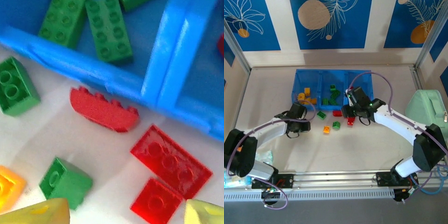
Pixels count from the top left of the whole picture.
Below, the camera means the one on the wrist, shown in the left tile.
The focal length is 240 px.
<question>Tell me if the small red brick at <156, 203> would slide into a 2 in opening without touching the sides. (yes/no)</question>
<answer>yes</answer>
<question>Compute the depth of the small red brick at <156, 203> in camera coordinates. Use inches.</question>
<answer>7.8</answer>
